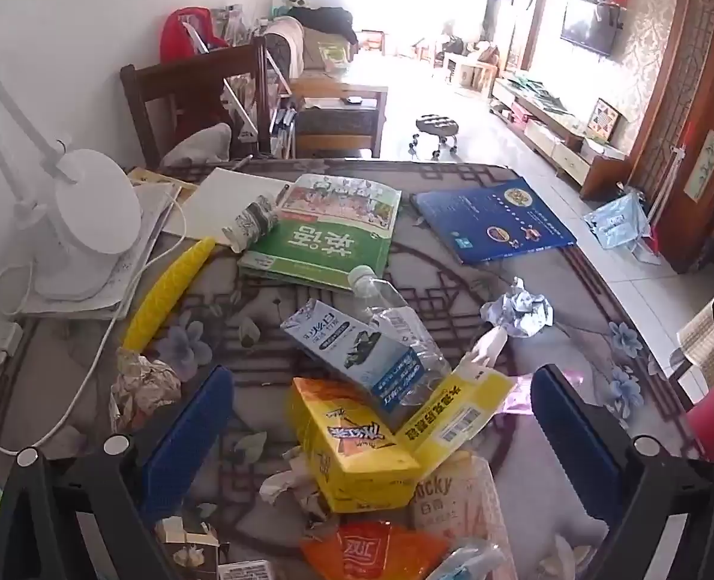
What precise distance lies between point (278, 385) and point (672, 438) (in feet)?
1.569

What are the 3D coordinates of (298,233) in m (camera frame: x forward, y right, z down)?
(0.513, -0.083, -0.079)

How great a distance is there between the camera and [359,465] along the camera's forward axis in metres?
0.207

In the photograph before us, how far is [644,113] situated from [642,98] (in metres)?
0.158

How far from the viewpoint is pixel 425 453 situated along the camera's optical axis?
10.24 inches

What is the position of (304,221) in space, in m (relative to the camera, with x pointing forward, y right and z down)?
(0.534, -0.078, -0.101)

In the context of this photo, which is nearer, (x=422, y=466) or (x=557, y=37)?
(x=422, y=466)

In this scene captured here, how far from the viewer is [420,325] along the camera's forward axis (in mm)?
365

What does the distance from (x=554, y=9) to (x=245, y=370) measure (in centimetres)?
413.7

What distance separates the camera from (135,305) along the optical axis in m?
0.413

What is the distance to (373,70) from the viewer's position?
4.097 metres

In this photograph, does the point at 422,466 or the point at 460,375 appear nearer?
the point at 422,466

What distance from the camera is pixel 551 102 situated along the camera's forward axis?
2783mm

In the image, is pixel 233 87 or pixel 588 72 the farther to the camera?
pixel 588 72

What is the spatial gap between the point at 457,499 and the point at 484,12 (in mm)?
5353

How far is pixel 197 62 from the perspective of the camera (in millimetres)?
723

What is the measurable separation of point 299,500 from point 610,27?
3.420 m

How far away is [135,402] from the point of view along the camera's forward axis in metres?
0.277

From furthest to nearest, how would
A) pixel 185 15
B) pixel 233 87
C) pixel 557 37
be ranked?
pixel 557 37 → pixel 233 87 → pixel 185 15

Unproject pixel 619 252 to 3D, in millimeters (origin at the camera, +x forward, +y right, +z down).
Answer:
(1866, 1625, -213)

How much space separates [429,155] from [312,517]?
2.594 m

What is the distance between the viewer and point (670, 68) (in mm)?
1426

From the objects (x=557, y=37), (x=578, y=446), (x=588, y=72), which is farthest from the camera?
(x=557, y=37)
